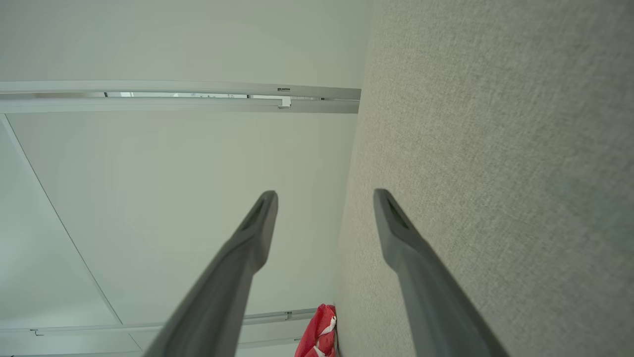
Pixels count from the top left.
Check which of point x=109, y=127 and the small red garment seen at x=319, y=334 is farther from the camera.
Point x=109, y=127
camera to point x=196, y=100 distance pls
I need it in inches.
26 inches
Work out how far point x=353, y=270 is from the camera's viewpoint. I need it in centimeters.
40 centimeters
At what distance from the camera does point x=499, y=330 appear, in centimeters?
13 centimeters
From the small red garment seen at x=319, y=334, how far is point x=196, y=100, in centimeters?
68 centimeters
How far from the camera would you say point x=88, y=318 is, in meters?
1.00 meters
